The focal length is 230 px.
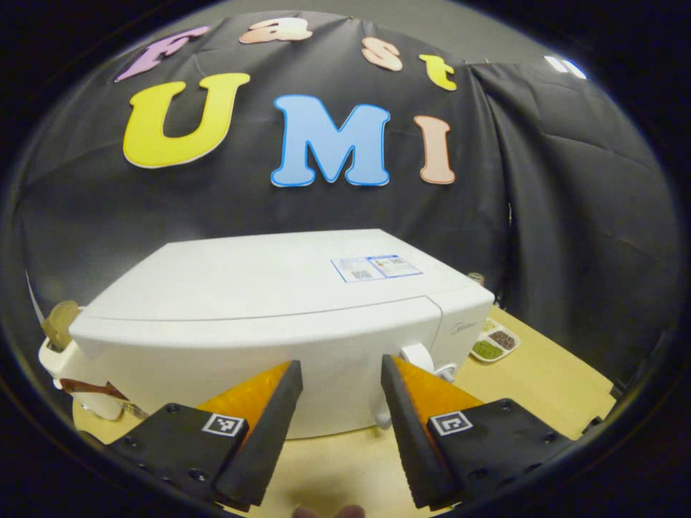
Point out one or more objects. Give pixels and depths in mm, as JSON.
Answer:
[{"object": "microwave oven", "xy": [281, 324], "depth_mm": 157}]

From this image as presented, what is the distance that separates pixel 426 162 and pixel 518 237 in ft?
1.773

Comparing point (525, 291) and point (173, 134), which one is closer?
point (173, 134)

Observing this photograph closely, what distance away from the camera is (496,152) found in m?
0.794

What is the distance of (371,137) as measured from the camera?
61.6 centimetres

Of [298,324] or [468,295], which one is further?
[468,295]

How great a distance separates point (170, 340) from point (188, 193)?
492mm

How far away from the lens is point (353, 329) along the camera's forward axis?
161 mm

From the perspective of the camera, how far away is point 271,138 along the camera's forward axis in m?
0.499

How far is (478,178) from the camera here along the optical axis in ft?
2.741

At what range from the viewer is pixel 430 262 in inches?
11.52

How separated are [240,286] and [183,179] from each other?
17.79 inches

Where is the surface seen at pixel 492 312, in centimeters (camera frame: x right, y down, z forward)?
(46.3, 18.6, 59.6)

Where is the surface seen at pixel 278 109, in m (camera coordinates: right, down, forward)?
(-0.173, -0.456, 0.473)

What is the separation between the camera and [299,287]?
212 millimetres

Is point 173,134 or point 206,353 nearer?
point 206,353

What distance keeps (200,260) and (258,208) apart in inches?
12.69

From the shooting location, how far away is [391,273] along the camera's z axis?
0.821ft
